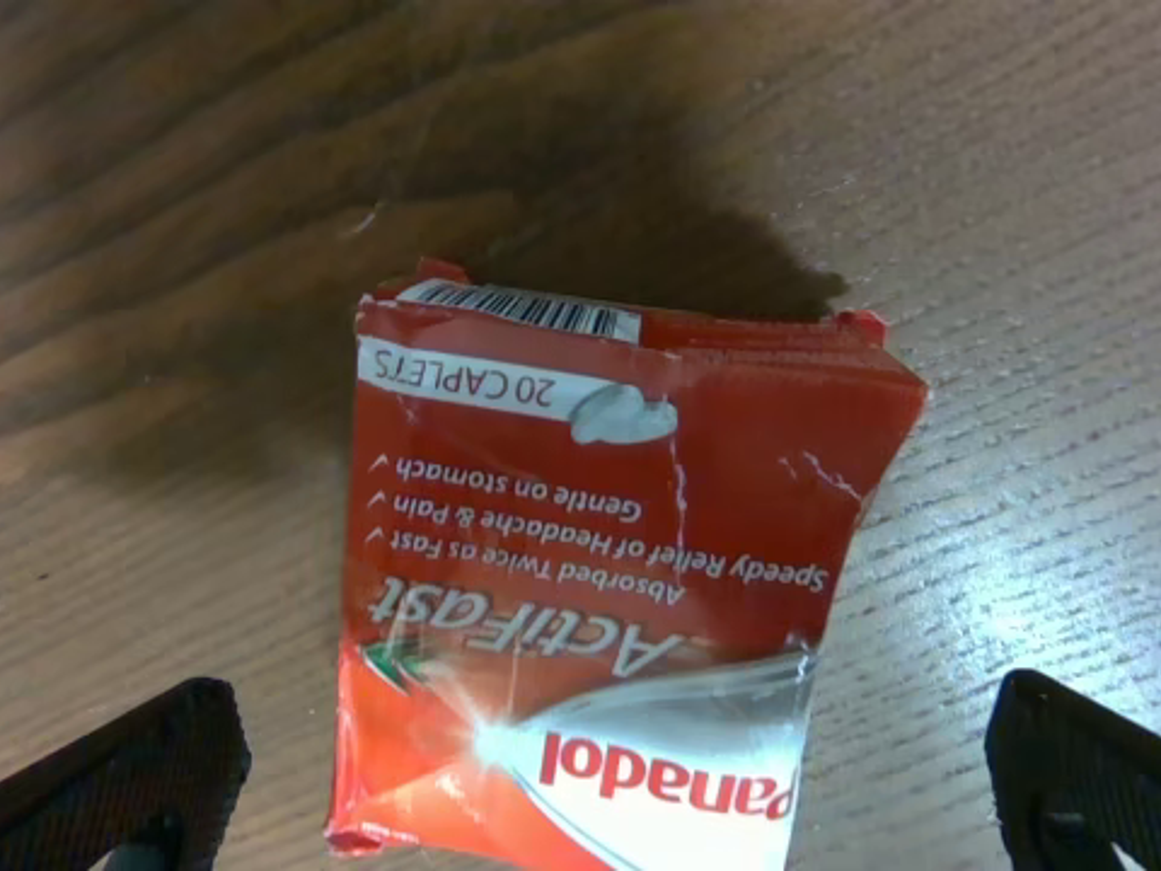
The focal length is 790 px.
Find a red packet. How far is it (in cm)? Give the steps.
Position in the image: (625, 458)
Opposite edges: (345, 554), (833, 590)
Span in pixels = √((833 - 345)² + (590 - 554)²) = 489 px
Actual span ≈ 6.3 cm
Distance = focal length · actual span / span in pixels = 790 · 6.3 / 489 = 10.2 cm
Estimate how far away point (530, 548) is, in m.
0.099
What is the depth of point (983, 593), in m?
0.135
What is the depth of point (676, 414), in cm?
9.4
